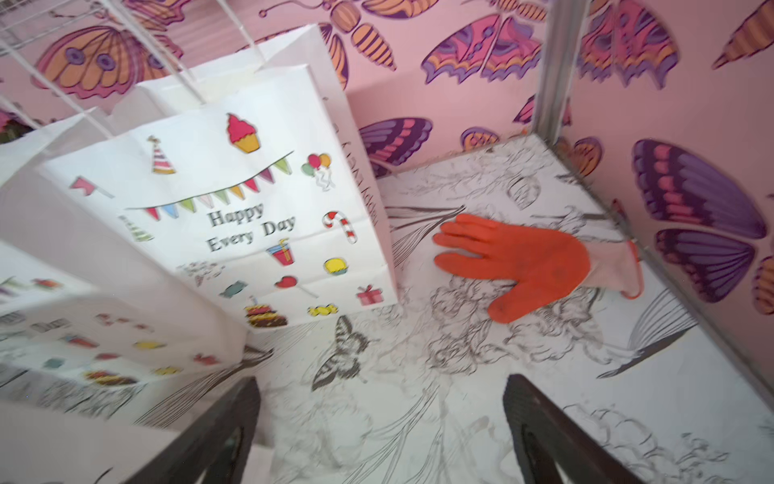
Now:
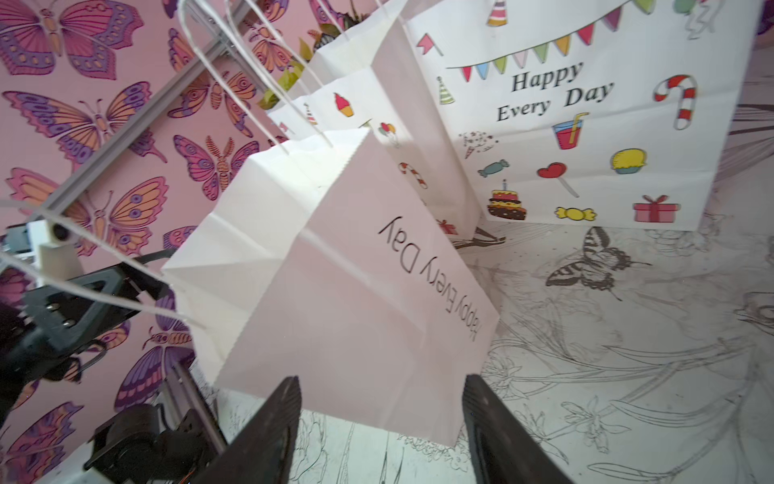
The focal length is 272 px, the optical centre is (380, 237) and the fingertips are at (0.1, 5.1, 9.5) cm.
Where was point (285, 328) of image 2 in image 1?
out of view
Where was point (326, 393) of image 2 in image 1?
out of view
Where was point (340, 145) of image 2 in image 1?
out of view
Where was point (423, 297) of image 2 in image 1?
out of view
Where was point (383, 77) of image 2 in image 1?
[10, 229]
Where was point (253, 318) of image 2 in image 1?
out of view
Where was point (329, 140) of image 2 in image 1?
out of view
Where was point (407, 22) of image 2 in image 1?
[42, 165]
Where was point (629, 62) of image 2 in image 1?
[295, 204]
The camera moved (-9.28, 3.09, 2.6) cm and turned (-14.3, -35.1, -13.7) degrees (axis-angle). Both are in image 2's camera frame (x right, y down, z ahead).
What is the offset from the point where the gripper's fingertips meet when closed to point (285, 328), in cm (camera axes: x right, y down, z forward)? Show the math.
Match in image 1: out of view, so can't triangulate
Estimated depth ≈ 13.8 cm
Right of the camera ≈ -4.8 cm
Down from the camera ≈ 4.3 cm
From the fingertips = (right, down, depth) - fingertips = (-4.8, 4.3, 13.8) - (0.1, 5.1, 9.5) = (-4.9, -0.8, 4.3) cm
Between the fingers? no
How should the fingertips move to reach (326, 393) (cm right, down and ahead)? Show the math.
Match in image 1: out of view, so can't triangulate
Estimated depth ≈ 15.9 cm
Right of the camera ≈ -3.2 cm
Down from the camera ≈ 8.5 cm
From the fingertips = (right, down, depth) - fingertips = (-3.2, 8.5, 15.9) - (0.1, 5.1, 9.5) = (-3.3, 3.4, 6.4) cm
Between the fingers? no
